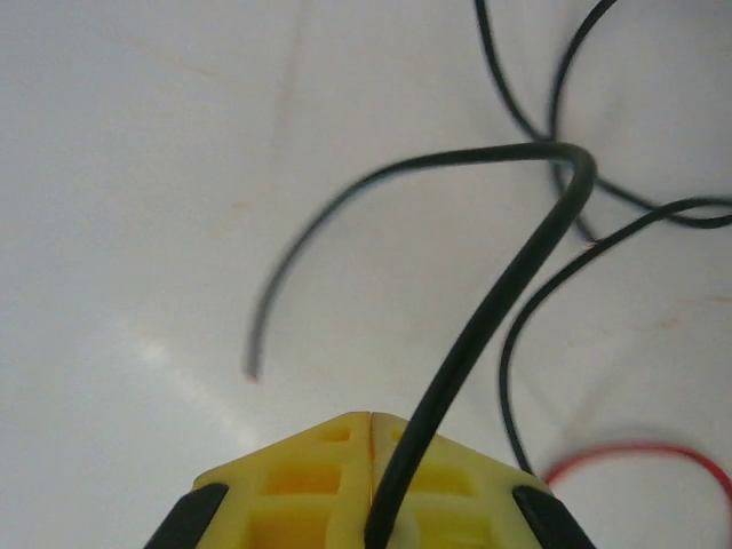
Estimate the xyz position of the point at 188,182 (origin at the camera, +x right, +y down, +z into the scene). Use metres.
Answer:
(-0.057, -0.030, 0.144)

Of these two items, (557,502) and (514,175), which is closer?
(557,502)

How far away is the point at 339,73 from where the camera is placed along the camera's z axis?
14.0cm

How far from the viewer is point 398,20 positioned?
137mm

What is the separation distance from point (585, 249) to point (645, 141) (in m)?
0.038

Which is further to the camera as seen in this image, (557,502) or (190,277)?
(190,277)

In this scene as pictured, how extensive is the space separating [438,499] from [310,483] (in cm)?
2.3

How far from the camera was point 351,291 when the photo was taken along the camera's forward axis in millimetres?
147

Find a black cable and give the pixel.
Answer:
(492, 310)

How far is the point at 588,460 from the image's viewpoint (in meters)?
0.151

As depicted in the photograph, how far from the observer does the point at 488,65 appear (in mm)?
138

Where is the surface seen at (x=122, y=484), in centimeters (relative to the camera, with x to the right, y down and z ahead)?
(-8.4, 7.3, 15.6)

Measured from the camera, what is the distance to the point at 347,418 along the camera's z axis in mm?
87

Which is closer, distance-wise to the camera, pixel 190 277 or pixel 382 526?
pixel 382 526

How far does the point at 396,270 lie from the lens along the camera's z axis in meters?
0.146

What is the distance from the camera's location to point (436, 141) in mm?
141

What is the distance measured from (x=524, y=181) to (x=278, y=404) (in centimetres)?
10.9

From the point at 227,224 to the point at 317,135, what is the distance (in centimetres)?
4.1
